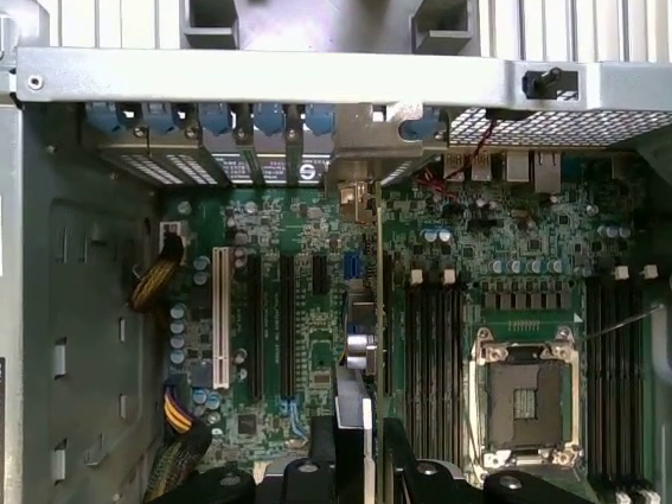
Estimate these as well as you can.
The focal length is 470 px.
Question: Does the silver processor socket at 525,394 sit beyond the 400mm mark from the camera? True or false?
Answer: False

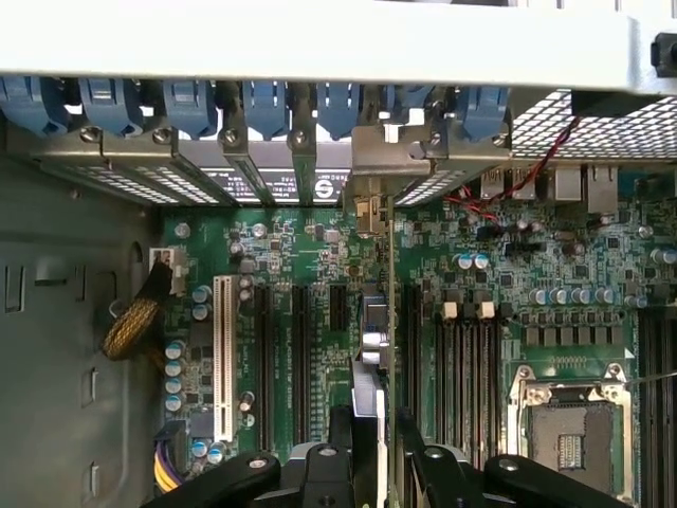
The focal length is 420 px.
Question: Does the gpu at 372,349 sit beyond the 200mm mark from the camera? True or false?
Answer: False

